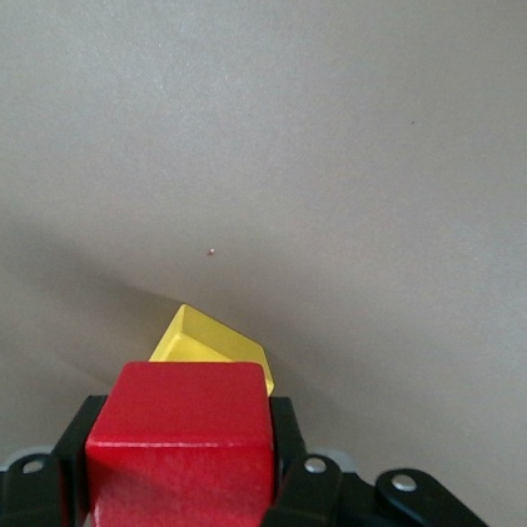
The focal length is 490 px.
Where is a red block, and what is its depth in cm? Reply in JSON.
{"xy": [179, 446], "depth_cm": 12.4}
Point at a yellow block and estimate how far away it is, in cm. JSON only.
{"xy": [195, 337], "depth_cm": 21.6}
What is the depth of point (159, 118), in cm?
23.8
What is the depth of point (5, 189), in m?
0.241
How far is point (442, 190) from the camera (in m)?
0.247
